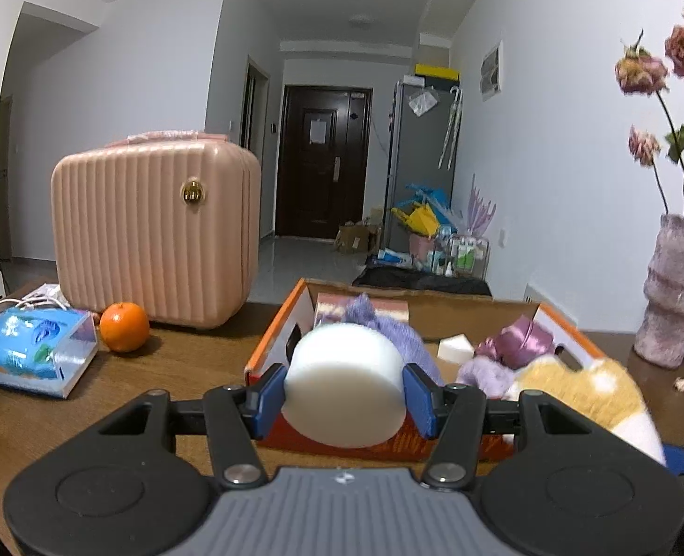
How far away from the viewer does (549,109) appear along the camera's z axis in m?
1.180

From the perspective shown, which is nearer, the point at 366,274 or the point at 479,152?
the point at 366,274

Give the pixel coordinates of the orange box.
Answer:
(272,343)

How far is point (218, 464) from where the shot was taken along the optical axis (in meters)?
0.062

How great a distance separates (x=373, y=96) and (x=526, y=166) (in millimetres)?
3376

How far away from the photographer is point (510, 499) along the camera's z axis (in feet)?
0.152

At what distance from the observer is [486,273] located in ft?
6.346

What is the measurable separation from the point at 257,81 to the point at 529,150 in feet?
10.629

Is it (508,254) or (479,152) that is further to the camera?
(479,152)

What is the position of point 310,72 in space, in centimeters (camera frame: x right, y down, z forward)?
(-42.5, -276.1, 413.9)

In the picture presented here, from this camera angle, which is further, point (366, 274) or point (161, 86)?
point (161, 86)

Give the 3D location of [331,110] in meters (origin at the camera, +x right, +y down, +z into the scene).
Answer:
(-0.145, -2.231, 4.316)

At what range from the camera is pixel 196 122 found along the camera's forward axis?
233.7 centimetres

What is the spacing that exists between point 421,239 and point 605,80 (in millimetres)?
1835

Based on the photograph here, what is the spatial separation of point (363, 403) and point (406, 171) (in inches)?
113.83

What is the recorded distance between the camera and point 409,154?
9.126 feet

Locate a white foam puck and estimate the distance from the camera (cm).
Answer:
(345, 385), 13.6 cm

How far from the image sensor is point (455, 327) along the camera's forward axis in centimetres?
44.3

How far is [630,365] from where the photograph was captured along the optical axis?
39.4 centimetres
